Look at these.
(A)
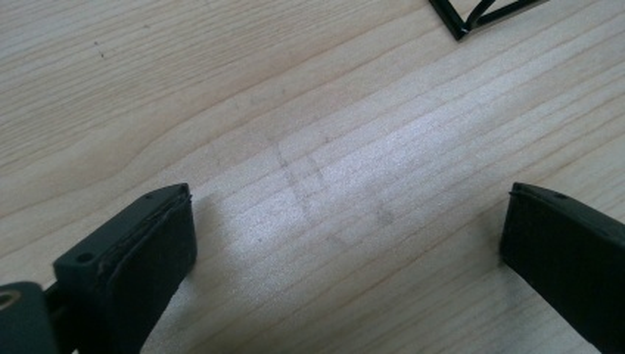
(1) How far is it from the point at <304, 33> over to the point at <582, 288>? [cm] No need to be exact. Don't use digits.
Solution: eleven centimetres
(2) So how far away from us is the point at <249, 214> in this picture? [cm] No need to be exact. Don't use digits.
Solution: eleven centimetres
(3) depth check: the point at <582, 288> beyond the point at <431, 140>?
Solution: no
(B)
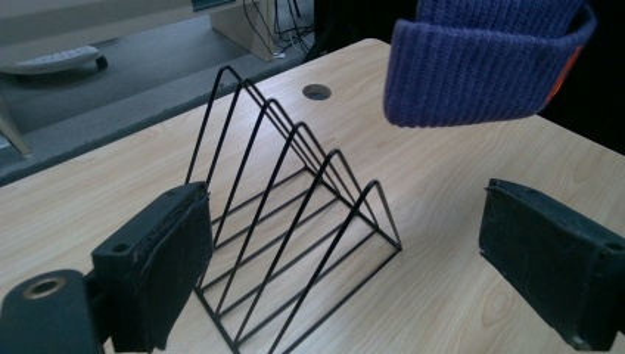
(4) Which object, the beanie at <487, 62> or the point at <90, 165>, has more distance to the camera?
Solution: the point at <90, 165>
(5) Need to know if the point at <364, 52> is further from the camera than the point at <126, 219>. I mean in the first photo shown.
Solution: yes
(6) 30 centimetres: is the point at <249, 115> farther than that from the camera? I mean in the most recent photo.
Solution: yes
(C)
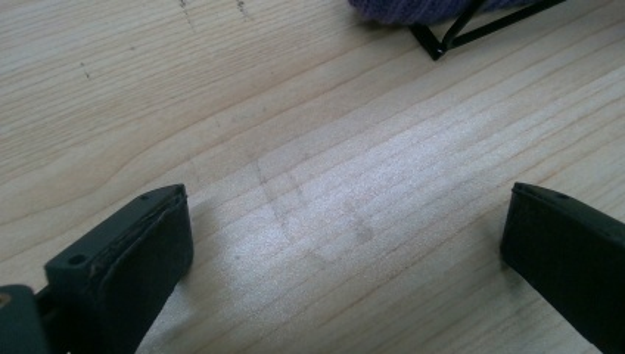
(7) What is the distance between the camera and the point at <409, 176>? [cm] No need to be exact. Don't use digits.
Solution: eleven centimetres
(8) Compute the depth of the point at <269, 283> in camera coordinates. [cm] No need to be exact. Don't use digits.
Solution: ten centimetres
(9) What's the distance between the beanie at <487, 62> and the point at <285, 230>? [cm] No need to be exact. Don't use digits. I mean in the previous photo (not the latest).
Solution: twenty-five centimetres
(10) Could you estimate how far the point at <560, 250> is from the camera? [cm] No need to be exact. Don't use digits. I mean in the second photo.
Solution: seven centimetres
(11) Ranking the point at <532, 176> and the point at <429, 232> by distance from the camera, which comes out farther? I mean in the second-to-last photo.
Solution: the point at <532, 176>
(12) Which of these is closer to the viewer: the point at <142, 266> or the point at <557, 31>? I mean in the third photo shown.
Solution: the point at <142, 266>
